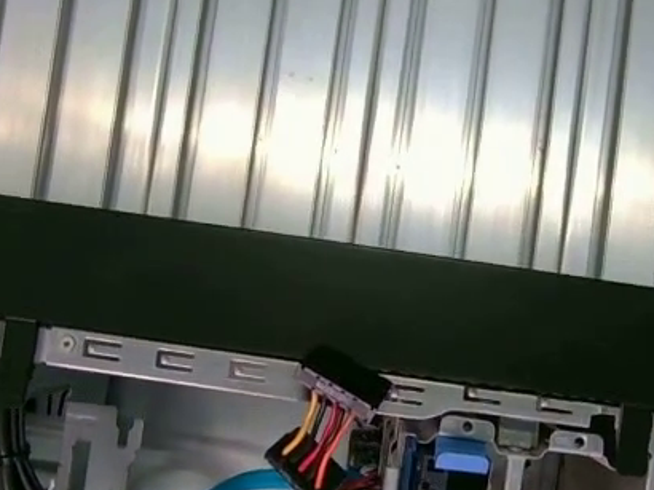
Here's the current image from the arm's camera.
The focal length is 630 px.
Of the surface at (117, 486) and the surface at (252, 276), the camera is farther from the surface at (117, 486).
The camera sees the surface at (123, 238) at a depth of 190 millimeters.
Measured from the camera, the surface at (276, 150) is 374 millimeters away.
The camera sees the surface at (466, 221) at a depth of 363 millimeters.
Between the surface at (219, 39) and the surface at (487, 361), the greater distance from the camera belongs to the surface at (219, 39).
